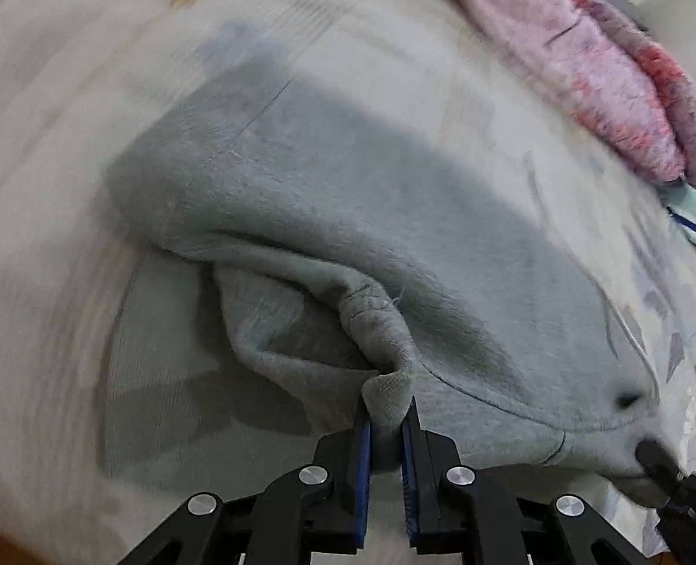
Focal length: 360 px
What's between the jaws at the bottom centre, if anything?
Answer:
a fold of grey fabric
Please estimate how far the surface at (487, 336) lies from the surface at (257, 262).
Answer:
Roughly 128 millimeters.
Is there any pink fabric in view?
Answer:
yes, at the top right
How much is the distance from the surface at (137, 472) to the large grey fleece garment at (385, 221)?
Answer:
Roughly 192 millimeters.
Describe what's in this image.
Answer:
A black two-jaw gripper is pinching a crumpled grey garment lying on a pale patterned sheet, with pink and red fabric at the top right and part of another black gripper at the right edge.
